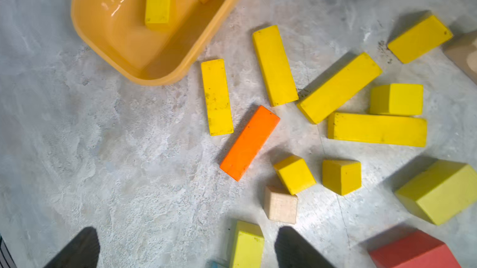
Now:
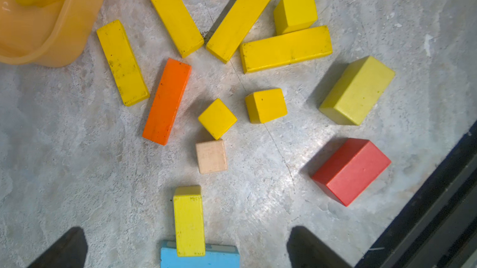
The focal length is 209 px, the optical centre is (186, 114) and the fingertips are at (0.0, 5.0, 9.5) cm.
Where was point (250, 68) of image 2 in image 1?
[337, 137]
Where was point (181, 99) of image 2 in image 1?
[263, 144]
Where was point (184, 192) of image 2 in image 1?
[248, 230]
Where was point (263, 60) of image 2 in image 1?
[352, 134]
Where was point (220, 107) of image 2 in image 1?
[303, 167]
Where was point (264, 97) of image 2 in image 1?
[348, 171]
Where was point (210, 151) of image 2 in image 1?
[283, 203]
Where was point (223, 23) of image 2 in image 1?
[321, 88]
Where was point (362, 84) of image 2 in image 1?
[452, 189]
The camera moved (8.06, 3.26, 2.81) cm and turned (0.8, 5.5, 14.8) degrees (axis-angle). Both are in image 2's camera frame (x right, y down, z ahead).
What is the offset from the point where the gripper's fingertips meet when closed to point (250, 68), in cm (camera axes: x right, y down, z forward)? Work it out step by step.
Same point in image 1: (337, 137)
Lens distortion: small
With the camera's turn undone = (337, 137) rotated by (-0.8, -5.5, -14.8) degrees = (310, 104)
Shift in x = 310 - 250 = 60 px
Pixels from centre = 310 - 186 = 124 px
Depth = (focal length · move right - pixels from centre · move ahead) / shift = (209 · 8.06 - 124 · 2.81) / 60 = (1684.54 - 348.44) / 60 = 1336.1 / 60 = 22.3 cm
Right of the camera ≈ 6.7 cm
Down from the camera ≈ -4.6 cm
Offset = (right, down, depth) - fingertips = (6.7, -4.6, 22.3) - (0.0, 5.0, 9.5) = (6.7, -9.6, 12.8) cm
If I closed now, would that point be between the fingertips? no
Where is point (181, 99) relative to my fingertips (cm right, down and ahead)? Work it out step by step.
Same point in image 1: (263, 144)
Lens distortion: small
With the camera's turn undone = (263, 144) rotated by (-0.8, -5.5, -14.8) degrees = (246, 128)
Shift in x = 246 - 181 = 65 px
Pixels from centre = 246 - 186 = 60 px
Depth = (focal length · move right - pixels from centre · move ahead) / shift = (209 · 8.06 - 60 · 2.81) / 65 = (1684.54 - 168.6) / 65 = 1515.94 / 65 = 23.3 cm
Right of the camera = (x - centre x) · depth / focal length = (181 - 186) · 23.3 / 209 = -0.6 cm
Down from the camera = (y - centre y) · depth / focal length = (99 - 114) · 23.3 / 209 = -1.7 cm
Offset = (right, down, depth) - fingertips = (-0.6, -1.7, 23.3) - (0.0, 5.0, 9.5) = (-0.6, -6.7, 13.8) cm
If I closed now, would that point be between the fingertips? no
